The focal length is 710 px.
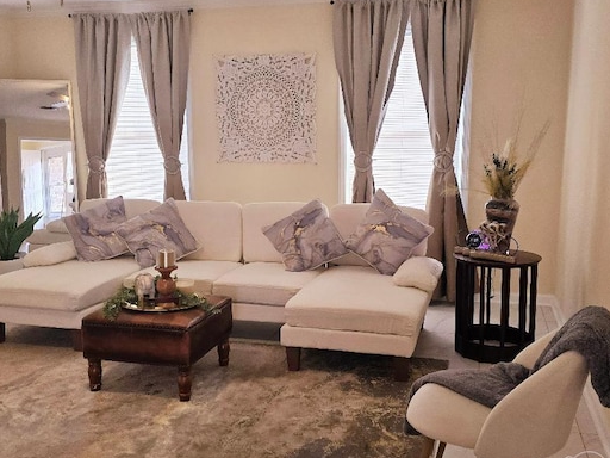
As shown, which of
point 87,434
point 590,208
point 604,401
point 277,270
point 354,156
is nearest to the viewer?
point 604,401

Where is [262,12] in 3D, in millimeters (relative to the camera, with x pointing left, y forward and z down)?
(348, 5842, -1780)

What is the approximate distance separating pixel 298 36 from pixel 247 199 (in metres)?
1.42

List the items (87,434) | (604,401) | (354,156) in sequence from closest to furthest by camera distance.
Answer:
(604,401) < (87,434) < (354,156)

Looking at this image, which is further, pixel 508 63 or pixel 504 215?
pixel 508 63

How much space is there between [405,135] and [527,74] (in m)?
1.02

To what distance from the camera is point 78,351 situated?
4.42 meters

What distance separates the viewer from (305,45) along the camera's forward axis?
576 centimetres

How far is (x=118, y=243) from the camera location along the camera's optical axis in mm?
5162

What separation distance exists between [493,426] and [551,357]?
0.92 feet

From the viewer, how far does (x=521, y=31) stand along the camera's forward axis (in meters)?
5.32

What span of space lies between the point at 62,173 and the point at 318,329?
3436 mm

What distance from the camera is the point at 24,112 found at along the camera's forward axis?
6231 mm

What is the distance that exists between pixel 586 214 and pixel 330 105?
2462 mm

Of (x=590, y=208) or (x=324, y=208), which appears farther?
(x=324, y=208)

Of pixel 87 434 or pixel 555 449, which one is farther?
pixel 87 434

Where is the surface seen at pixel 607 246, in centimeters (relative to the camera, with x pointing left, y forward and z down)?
(-141, 330, 8)

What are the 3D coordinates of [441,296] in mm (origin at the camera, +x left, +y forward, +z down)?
(-1085, 5604, 536)

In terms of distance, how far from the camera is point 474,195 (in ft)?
18.3

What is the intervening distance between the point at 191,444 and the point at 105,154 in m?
3.75

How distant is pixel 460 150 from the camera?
558 cm

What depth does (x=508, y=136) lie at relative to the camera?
5441 mm

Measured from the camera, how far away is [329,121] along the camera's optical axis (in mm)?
5796
